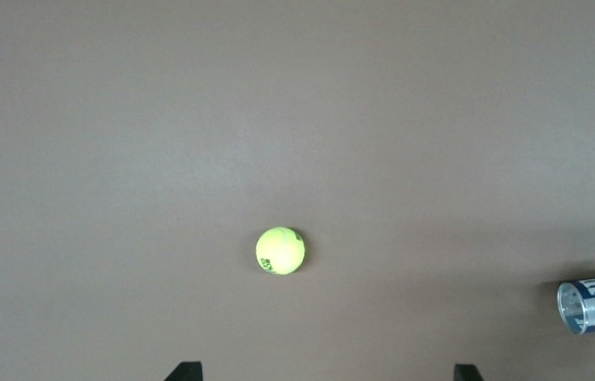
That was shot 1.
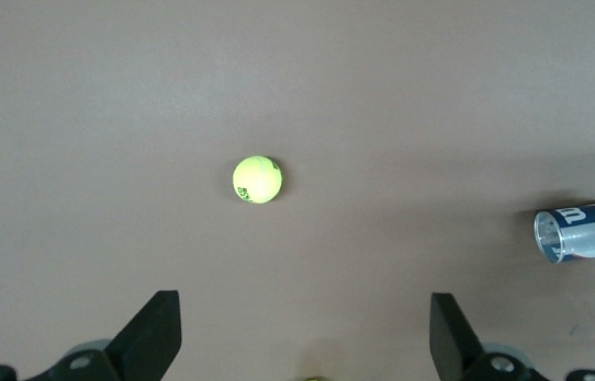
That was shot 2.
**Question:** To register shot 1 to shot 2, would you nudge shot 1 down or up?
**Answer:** Up

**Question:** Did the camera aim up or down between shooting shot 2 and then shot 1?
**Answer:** Up

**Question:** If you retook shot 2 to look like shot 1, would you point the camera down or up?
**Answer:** Up

